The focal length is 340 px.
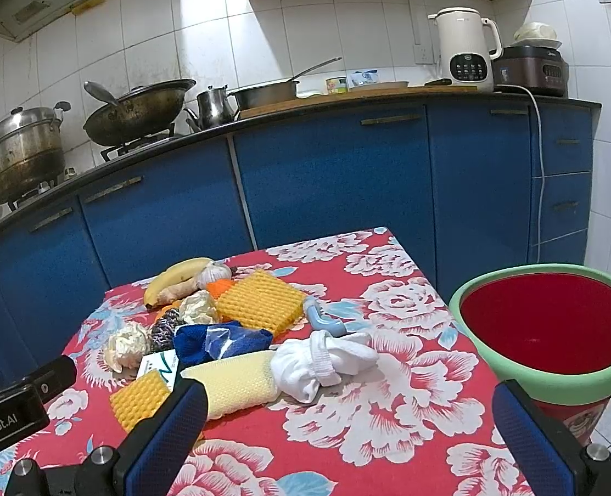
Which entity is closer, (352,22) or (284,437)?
(284,437)

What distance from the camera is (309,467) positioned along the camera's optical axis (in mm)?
195

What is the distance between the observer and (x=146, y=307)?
474 mm

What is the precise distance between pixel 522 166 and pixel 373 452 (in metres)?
0.97

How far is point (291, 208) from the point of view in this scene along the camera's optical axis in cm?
76.7

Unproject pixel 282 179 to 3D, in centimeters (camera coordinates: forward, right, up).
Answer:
(74.3, -5.3, 15.2)

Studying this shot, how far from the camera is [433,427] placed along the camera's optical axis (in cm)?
20.1

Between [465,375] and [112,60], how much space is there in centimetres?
139.3

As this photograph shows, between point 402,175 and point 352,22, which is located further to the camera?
point 352,22

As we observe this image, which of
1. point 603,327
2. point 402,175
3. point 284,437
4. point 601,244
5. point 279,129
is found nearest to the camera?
point 284,437

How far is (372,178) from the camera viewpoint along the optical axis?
779 mm

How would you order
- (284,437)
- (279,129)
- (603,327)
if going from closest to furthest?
1. (284,437)
2. (603,327)
3. (279,129)

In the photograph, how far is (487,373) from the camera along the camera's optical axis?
23.2 centimetres

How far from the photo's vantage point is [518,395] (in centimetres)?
8.0

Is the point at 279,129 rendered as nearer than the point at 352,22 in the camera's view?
Yes

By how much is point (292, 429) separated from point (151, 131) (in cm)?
90.2

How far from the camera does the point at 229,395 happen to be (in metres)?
0.25

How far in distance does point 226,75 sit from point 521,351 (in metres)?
1.20

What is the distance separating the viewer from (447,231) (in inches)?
34.08

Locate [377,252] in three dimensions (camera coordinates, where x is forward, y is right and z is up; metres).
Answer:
(0.507, 0.110, -0.006)

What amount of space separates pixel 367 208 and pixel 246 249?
0.989ft

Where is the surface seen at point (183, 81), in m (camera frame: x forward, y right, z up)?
(0.792, -0.339, 0.451)

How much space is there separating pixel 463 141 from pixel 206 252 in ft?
2.29
